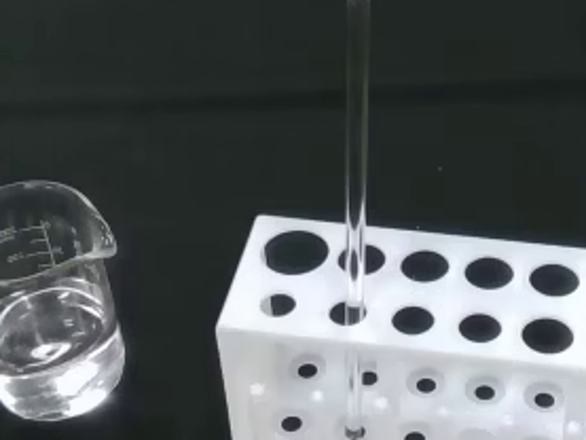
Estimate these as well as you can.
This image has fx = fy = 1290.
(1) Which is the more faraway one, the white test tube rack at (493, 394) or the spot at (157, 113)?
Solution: The spot at (157, 113).
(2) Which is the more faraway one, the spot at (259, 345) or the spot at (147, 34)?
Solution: The spot at (147, 34).
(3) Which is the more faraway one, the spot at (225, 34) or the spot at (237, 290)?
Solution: The spot at (225, 34).
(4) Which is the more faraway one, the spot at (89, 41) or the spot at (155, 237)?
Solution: The spot at (89, 41).
